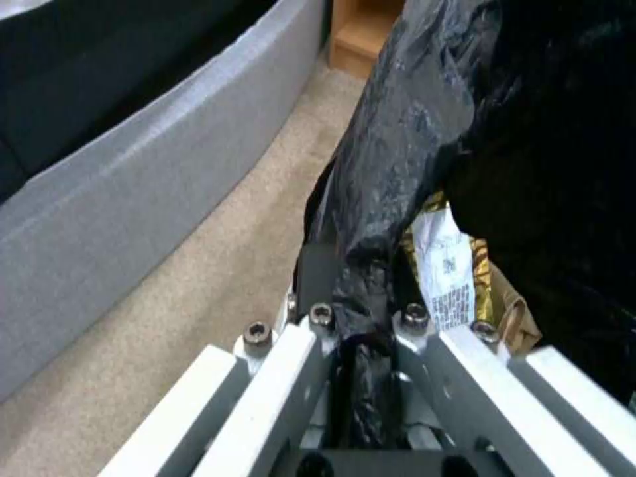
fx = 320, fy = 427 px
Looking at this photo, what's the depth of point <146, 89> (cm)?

~45.0 cm

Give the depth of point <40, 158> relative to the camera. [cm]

~36.9 cm

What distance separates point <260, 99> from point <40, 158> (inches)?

~13.9 in

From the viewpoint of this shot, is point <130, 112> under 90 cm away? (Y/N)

Y

